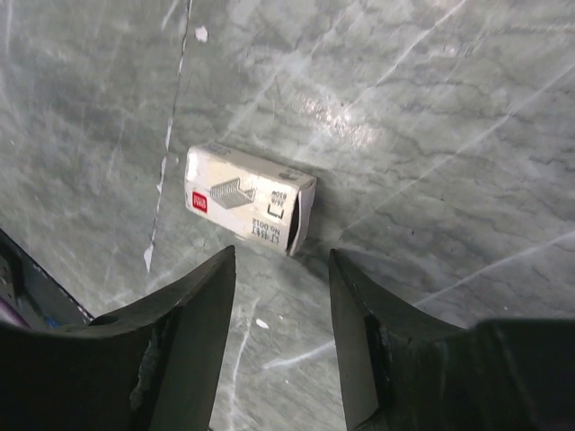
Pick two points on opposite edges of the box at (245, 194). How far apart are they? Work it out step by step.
True size: about 3.2 cm
Edge pixels: (234, 231), (258, 158)
Apparent size = sqrt((258 - 234)^2 + (231 - 158)^2) = 77 px
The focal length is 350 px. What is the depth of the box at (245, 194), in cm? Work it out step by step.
Distance from the camera = focal length * true size / apparent size = 350 * 3.2 / 77 = 14.5 cm
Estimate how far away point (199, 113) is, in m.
0.16
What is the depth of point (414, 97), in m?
0.11
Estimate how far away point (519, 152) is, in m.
0.10
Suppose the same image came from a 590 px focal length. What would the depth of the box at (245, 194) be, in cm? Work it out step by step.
Distance from the camera = focal length * true size / apparent size = 590 * 3.2 / 77 = 24.5 cm
